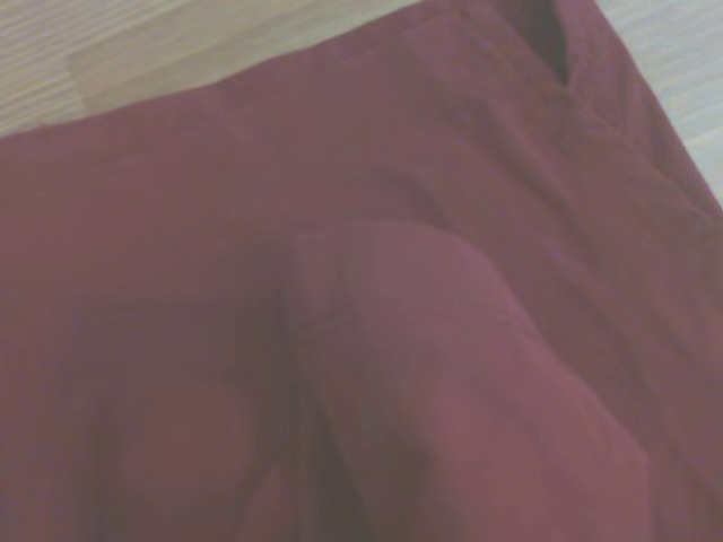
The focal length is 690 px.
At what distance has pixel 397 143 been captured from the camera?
0.594ft

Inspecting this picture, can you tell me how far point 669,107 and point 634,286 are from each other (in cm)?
4.8

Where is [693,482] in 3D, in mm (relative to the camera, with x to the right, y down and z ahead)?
(81, 51, 170)

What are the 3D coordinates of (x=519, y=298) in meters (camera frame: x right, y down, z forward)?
(0.041, 0.006, 0.177)

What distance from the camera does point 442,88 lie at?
0.600ft

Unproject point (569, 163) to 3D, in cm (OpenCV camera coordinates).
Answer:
(5.4, -2.9, 18.0)

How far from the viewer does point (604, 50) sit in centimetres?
18.4

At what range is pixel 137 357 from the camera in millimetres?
194

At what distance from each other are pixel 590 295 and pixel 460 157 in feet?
0.158

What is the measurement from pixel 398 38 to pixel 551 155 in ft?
0.167

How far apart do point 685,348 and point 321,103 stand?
0.111 m

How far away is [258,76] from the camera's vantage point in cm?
18.5

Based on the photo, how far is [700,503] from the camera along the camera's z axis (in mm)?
170

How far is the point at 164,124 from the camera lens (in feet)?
0.601

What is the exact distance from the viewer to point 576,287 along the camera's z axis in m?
0.176

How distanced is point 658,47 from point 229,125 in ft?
0.375

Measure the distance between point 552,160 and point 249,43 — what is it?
0.282 feet

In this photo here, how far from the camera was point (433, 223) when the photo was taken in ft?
0.586
